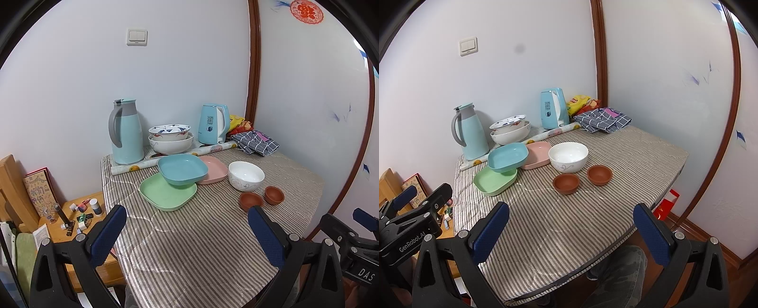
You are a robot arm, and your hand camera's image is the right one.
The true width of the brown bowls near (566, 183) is seven centimetres.
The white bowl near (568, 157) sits forty-nine centimetres from the camera.
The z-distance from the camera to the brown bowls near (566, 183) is forty centimetres.
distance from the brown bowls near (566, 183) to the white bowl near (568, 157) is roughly twelve centimetres
